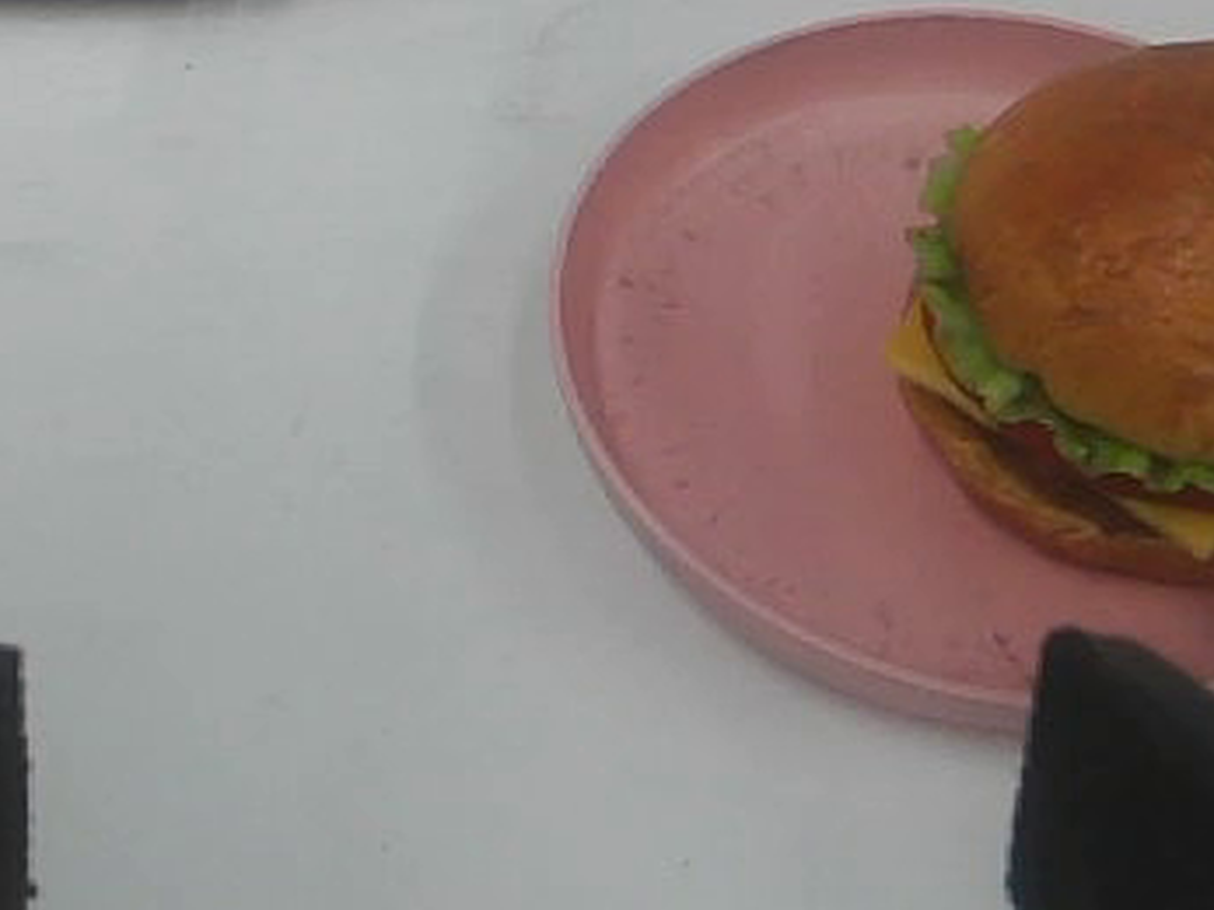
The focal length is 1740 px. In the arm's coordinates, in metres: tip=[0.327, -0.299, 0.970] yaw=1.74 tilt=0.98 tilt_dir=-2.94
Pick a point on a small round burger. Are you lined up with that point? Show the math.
Small round burger: pixel (1205, 295)
Going straight down, the gripper lands: below the picture
Error right in the picture ≈ 0.126 m
Error up in the picture ≈ 0.149 m
Picture right, in the arm's axes = (cos(yaw), sin(yaw)) = (cos(1.74), sin(1.74)) = (-0.168, 0.986)
Picture up, in the arm's axes = (-sin(yaw), cos(yaw)) = (-0.986, -0.168)
Move = error right * picture right + error up * picture up = 0.126 * (-0.168, 0.986) + 0.149 * (-0.986, -0.168) = (-0.168, 0.099) m
Target = tip + move = (0.327, -0.299) + (-0.168, 0.099) = (0.159, -0.200) m
Length of the move = sqrt((-0.168)^2 + 0.099^2) = 0.195 m
Lined up (within 0.02 m)? 0.195 >= 0.02, so no
